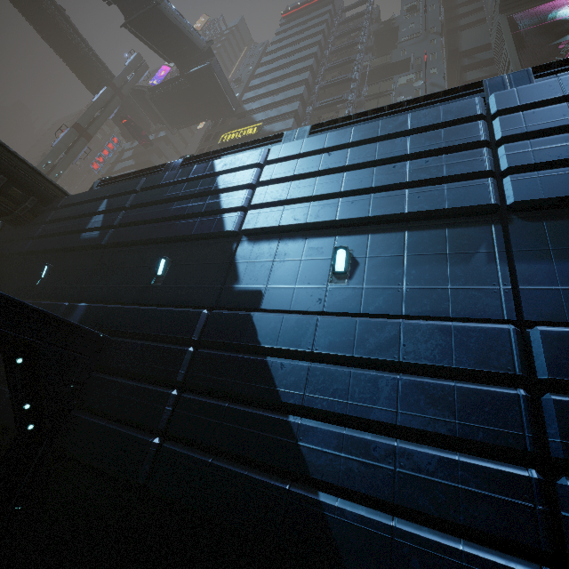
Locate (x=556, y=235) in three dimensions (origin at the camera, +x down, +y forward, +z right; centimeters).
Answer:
(-84, 485, 463)

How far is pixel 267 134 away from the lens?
29656mm

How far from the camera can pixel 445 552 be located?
3.36 metres

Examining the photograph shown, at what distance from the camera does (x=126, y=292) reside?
8.81 meters

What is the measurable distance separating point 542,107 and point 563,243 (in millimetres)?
3585

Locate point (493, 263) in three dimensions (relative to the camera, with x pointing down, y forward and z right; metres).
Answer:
(-0.37, 5.01, 3.69)

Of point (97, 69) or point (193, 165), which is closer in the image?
point (193, 165)

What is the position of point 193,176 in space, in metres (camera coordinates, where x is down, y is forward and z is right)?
(-3.98, 10.48, -3.36)

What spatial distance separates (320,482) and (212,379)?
2725mm

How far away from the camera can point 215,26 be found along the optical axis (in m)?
61.0

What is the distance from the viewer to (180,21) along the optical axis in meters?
29.1

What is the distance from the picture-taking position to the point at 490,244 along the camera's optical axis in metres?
5.21

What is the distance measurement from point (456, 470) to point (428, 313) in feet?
7.68

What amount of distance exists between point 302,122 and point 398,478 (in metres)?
33.9

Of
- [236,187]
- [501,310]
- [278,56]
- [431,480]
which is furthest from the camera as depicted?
[278,56]

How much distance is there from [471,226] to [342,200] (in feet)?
9.09

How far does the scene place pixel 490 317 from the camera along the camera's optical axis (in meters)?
4.61

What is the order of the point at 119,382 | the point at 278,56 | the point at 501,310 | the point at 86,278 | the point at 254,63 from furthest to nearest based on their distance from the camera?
the point at 254,63 → the point at 278,56 → the point at 86,278 → the point at 119,382 → the point at 501,310

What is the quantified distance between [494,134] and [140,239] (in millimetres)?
10249

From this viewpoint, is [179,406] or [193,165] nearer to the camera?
[179,406]

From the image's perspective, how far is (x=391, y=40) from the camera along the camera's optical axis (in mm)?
38031

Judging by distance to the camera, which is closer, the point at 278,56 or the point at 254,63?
the point at 278,56

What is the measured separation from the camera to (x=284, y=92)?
3269cm
